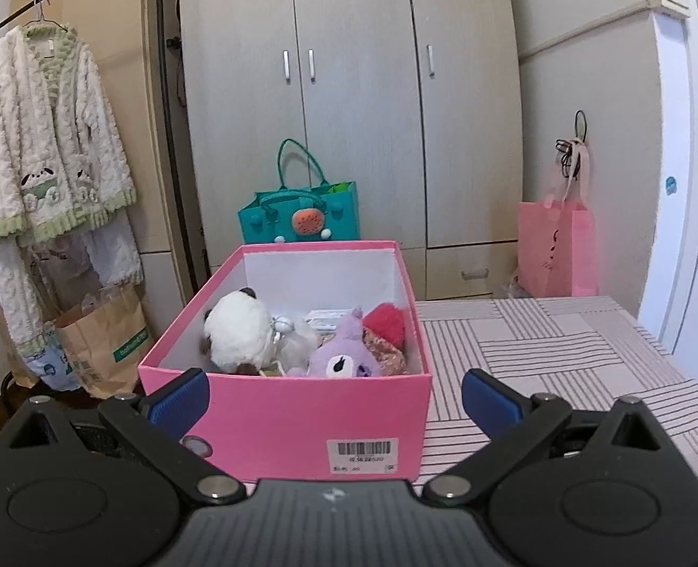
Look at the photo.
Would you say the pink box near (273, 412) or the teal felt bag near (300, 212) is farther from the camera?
the teal felt bag

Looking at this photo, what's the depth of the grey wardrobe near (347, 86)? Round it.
106 cm

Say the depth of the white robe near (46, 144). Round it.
79 cm

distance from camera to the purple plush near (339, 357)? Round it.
34 cm

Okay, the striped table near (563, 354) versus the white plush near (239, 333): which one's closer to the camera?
the white plush

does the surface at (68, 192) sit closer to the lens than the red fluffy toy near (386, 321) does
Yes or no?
no

